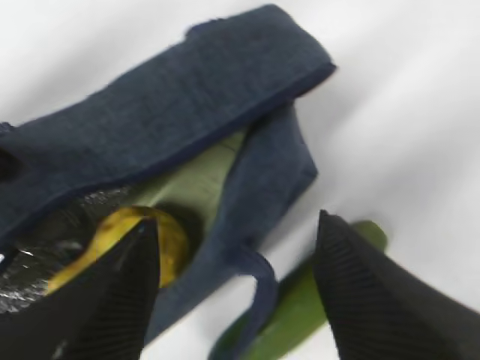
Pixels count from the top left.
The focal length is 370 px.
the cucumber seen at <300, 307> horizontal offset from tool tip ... right 0.047m
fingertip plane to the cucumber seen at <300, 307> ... 0.104m
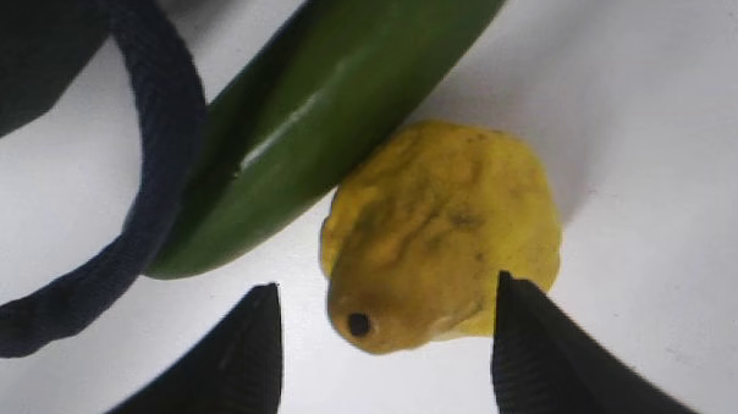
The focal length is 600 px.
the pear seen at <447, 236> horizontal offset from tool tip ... right 0.016m
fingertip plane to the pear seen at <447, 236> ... 0.032m
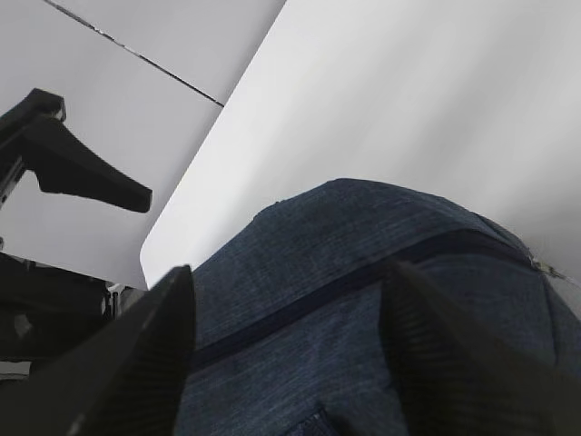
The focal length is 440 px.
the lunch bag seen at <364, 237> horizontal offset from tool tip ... right 0.034m
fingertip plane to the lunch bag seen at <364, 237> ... 0.067m
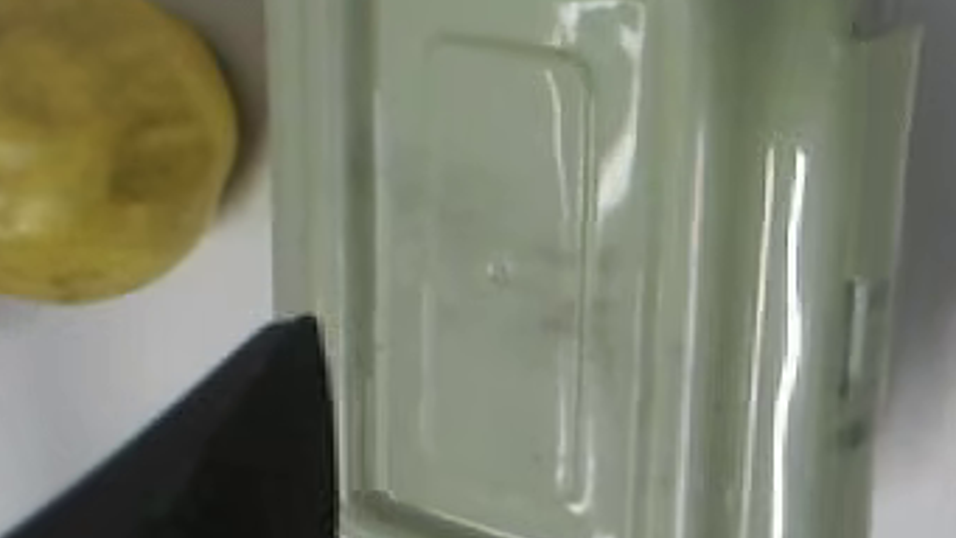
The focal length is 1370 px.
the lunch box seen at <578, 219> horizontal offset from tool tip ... left 0.011m
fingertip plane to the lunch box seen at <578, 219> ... 0.073m
